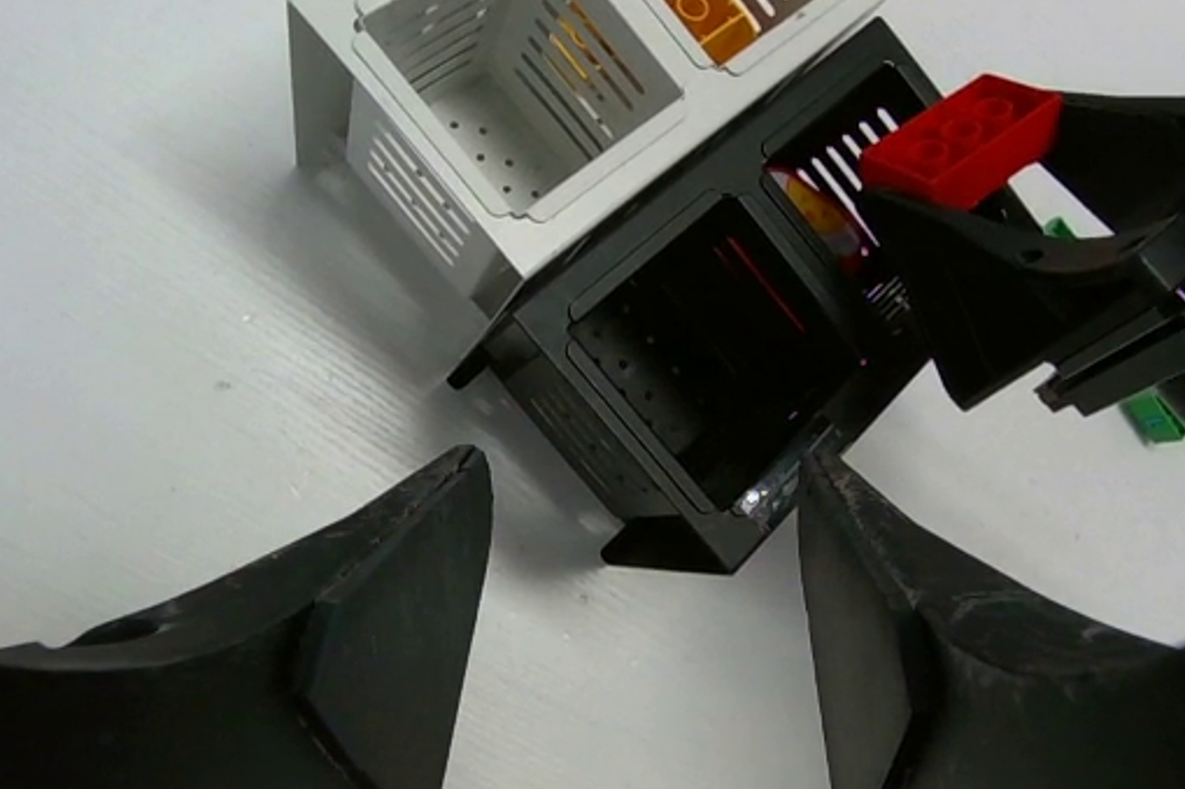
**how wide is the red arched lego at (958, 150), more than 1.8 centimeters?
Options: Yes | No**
Yes

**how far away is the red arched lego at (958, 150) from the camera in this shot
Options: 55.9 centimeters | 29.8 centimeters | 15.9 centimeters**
29.8 centimeters

